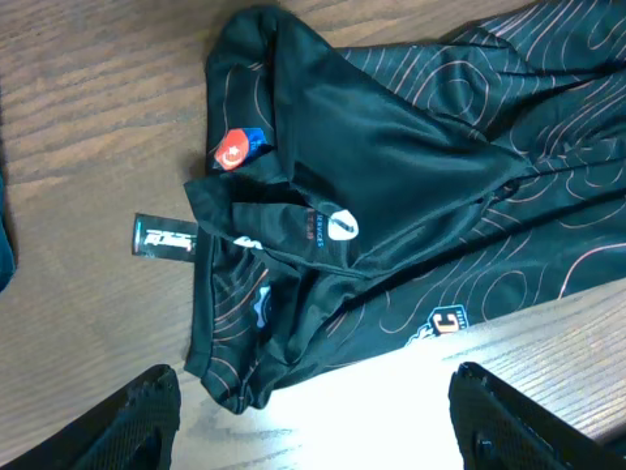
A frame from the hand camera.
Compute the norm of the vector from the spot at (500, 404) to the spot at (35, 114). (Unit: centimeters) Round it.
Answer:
34
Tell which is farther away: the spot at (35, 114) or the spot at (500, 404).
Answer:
spot at (35, 114)
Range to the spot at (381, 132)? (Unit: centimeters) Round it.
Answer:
31
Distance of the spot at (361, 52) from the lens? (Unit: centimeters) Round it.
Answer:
31
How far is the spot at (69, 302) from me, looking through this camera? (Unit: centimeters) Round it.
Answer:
31
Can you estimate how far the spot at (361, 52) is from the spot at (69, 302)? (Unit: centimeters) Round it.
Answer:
28
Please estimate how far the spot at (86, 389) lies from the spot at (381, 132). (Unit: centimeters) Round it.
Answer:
29
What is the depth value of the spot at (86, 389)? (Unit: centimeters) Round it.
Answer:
32
